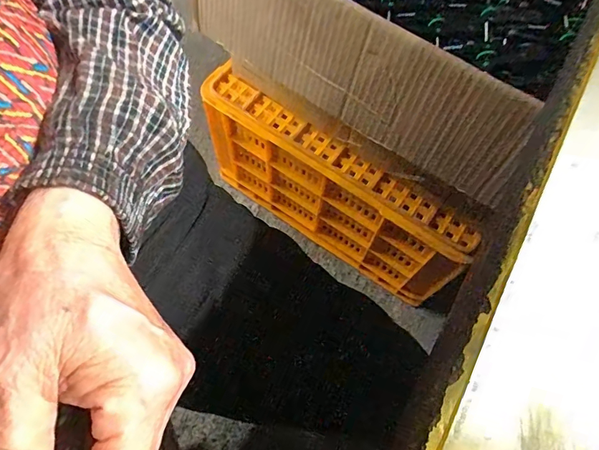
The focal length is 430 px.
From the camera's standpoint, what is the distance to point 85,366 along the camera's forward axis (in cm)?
14.3

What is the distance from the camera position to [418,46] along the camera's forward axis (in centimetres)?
37.7

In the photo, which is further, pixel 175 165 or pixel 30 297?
pixel 175 165

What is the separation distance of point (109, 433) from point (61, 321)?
0.041 metres

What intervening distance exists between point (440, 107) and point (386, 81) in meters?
0.058

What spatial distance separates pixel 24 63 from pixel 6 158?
1.69 inches

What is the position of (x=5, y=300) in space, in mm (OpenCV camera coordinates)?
(-102, 26, 147)

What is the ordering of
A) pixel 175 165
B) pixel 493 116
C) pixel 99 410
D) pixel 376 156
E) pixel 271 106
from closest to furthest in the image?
pixel 99 410
pixel 175 165
pixel 493 116
pixel 376 156
pixel 271 106

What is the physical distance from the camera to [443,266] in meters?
0.720

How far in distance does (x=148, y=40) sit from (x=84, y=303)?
17.6cm

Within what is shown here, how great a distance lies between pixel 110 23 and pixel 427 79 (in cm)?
26.9

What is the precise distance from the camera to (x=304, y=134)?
0.633 metres

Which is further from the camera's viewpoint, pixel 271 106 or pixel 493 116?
pixel 271 106

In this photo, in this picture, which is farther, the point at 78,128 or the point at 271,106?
the point at 271,106

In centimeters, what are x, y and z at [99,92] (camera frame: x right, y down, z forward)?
(-9.6, -6.4, 20.4)

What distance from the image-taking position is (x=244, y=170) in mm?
800

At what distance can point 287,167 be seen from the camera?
2.293ft

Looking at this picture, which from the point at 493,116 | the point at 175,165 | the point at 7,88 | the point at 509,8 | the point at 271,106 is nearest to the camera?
the point at 7,88

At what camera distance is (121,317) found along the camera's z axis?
6.02 inches

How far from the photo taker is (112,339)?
0.147 metres

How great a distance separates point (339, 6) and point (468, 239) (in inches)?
13.24

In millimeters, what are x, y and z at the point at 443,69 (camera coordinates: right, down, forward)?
(125, -136, 370)

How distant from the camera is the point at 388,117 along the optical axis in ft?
1.445
